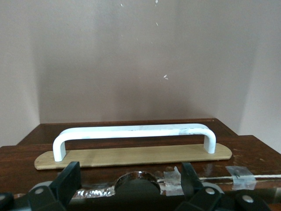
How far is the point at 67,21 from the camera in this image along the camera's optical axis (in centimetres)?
26.6

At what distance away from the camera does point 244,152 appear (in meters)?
0.201

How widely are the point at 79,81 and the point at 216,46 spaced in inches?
9.81

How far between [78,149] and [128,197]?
0.297ft

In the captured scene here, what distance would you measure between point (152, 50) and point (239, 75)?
173 millimetres

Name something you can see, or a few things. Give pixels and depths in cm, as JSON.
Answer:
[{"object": "white handle", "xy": [132, 134], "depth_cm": 17.6}]

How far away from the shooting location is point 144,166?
175mm

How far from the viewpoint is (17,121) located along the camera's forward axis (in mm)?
313

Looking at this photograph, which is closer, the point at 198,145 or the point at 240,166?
the point at 240,166

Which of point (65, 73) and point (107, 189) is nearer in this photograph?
point (107, 189)

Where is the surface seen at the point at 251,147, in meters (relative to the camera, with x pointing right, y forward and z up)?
(0.138, 0.211, -0.050)

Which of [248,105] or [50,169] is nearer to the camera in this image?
[50,169]

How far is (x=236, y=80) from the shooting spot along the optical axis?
32.5 centimetres

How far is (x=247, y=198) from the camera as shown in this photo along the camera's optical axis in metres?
0.095

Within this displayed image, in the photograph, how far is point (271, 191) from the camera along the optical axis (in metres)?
0.168

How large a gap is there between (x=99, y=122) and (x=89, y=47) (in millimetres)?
136

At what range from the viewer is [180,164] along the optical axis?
0.179 metres

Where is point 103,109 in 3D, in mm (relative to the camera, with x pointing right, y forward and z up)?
(-72, 322, -4)
